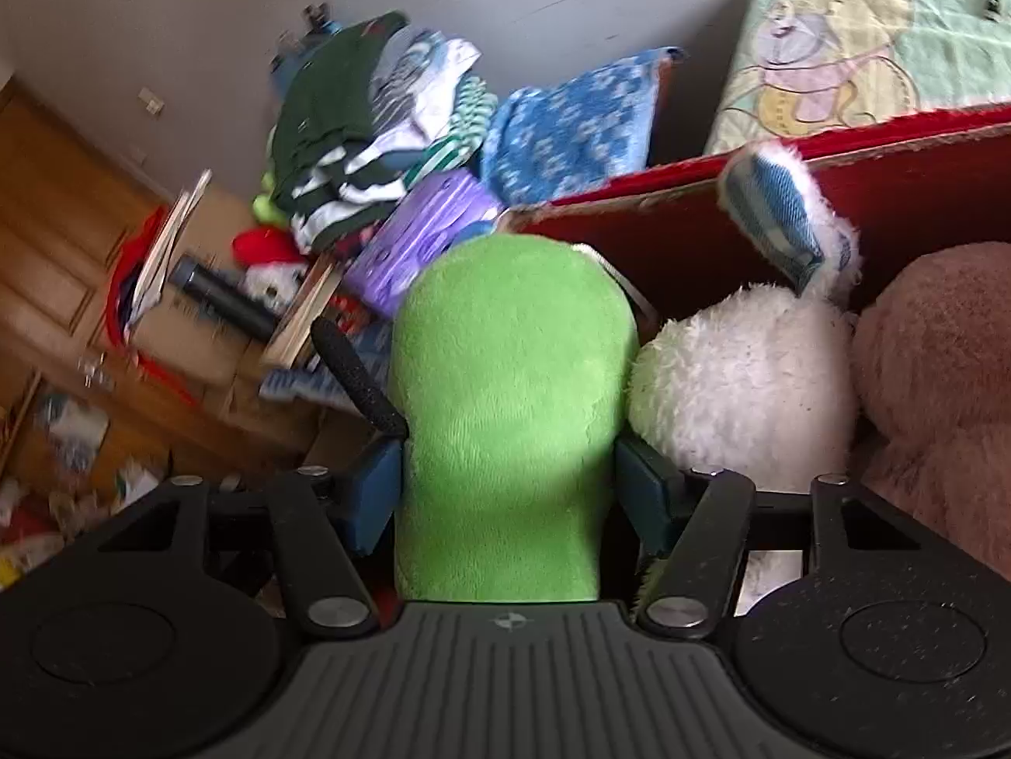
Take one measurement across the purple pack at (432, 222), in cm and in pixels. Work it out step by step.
True size ~ 15.2 cm
Edge pixels: (358, 295), (477, 180)
Size in the image = sqrt((477 - 358)**2 + (295 - 180)**2) = 165 px
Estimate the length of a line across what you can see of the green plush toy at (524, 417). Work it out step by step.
True size ~ 5.0 cm
Edge pixels: (405, 416), (622, 419)
Size in the image = sqrt((622 - 405)**2 + (419 - 416)**2) = 217 px
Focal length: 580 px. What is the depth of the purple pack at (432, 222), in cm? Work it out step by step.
Depth = focal length * true size / size in the image = 580 * 15.2 / 165 = 53.4 cm
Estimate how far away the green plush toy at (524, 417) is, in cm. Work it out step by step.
Depth = focal length * true size / size in the image = 580 * 5.0 / 217 = 13.4 cm
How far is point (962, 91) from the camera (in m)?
0.241
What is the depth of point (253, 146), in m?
1.300
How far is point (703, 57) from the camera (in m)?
0.597
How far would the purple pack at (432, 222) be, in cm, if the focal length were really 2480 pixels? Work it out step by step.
Depth = focal length * true size / size in the image = 2480 * 15.2 / 165 = 228.5 cm
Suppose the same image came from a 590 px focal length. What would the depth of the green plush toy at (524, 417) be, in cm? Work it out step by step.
Depth = focal length * true size / size in the image = 590 * 5.0 / 217 = 13.6 cm
